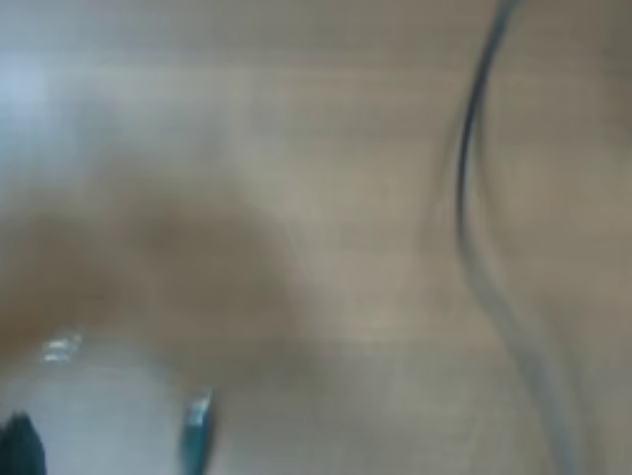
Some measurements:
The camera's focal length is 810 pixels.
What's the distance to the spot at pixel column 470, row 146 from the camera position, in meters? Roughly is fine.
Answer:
0.41m
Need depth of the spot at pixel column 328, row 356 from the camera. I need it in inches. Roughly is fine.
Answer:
16in
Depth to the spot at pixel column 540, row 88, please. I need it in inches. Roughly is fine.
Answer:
16in
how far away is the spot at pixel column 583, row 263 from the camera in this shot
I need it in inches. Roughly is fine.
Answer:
15in
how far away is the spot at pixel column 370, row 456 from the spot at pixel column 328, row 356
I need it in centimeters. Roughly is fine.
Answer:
5cm
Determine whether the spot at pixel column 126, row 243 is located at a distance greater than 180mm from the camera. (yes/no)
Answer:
yes
